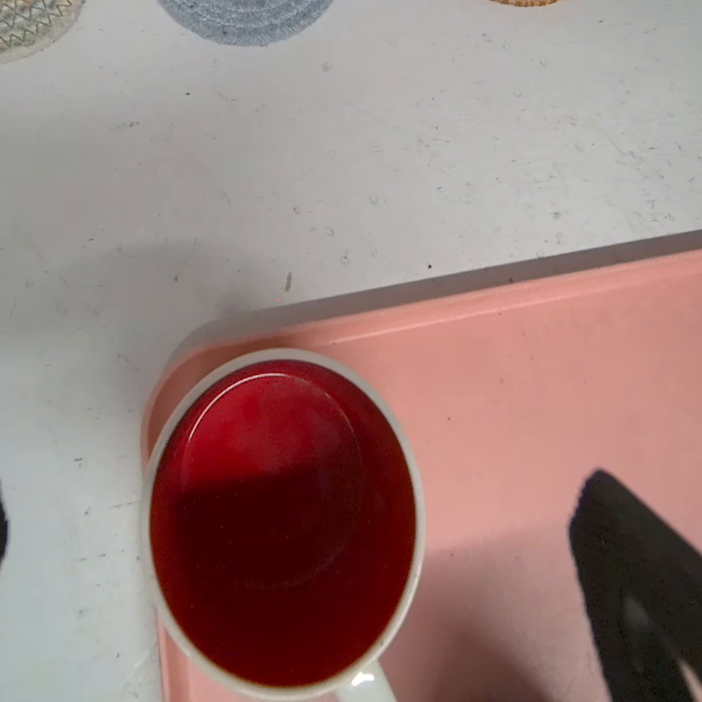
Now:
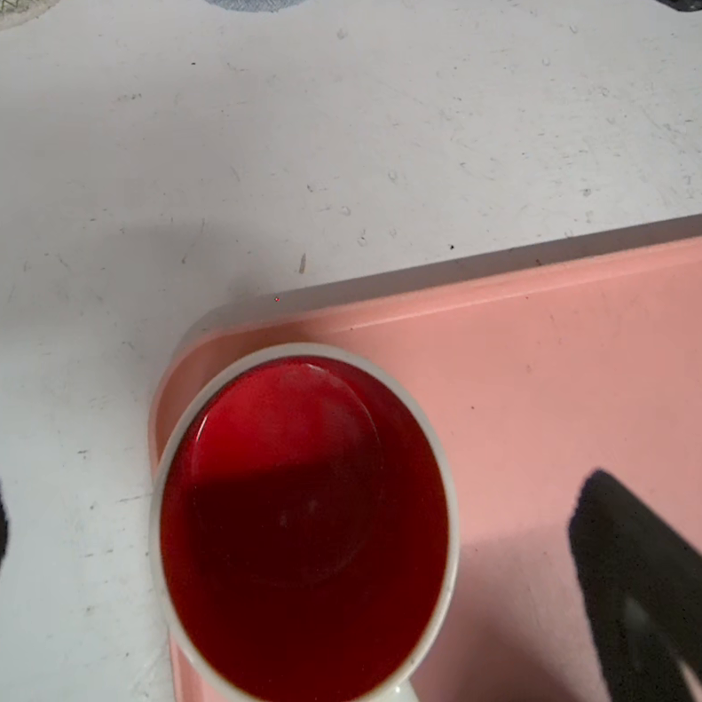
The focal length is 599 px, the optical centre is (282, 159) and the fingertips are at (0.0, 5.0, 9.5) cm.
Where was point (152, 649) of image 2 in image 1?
[141, 650]
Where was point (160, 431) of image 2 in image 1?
[151, 438]
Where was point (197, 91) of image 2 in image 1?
[191, 120]
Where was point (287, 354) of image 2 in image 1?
[272, 360]
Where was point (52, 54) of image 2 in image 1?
[56, 85]
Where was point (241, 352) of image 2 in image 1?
[229, 360]
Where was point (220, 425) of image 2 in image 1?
[209, 431]
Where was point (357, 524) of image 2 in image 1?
[337, 529]
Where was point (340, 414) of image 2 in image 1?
[322, 421]
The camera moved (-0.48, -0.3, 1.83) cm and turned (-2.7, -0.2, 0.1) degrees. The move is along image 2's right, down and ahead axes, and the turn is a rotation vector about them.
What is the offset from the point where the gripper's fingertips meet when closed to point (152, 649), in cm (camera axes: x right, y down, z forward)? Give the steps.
Same point in image 1: (141, 650)
Lens distortion: small
Without the rotation = (141, 650) rotated by (2.7, 0.2, -0.1) degrees = (149, 604)
Shift in y = 604 − 649 = -45 px
Pixels from centre = 604 − 159 = 445 px
Depth = (focal length × move down − pixels from centre × move ahead) / shift = (599 × (-0.3) − 445 × 1.83) / (-45) = (-179.7 − 814.35) / (-45) = -994.05 / (-45) = 22.1 cm
Right of the camera ≈ -4.8 cm
Down from the camera ≈ 17.0 cm
Offset = (right, down, depth) − fingertips = (-4.8, 17.0, 22.1) − (0.0, 5.0, 9.5) = (-4.8, 12.0, 12.6) cm
Would closing now pinch that exact spot? no
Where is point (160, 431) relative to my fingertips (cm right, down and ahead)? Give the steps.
Same point in image 1: (151, 438)
Lens distortion: small
Without the rotation = (151, 438) rotated by (2.7, 0.2, -0.1) degrees = (156, 404)
Shift in y = 404 − 431 = -27 px
Pixels from centre = 404 − 159 = 245 px
Depth = (focal length × move down − pixels from centre × move ahead) / shift = (599 × (-0.3) − 245 × 1.83) / (-27) = (-179.7 − 448.35) / (-27) = -628.05 / (-27) = 23.3 cm
Right of the camera ≈ -4.8 cm
Down from the camera ≈ 9.9 cm
Offset = (right, down, depth) − fingertips = (-4.8, 9.9, 23.3) − (0.0, 5.0, 9.5) = (-4.8, 4.9, 13.8) cm
Would closing now pinch that exact spot? no
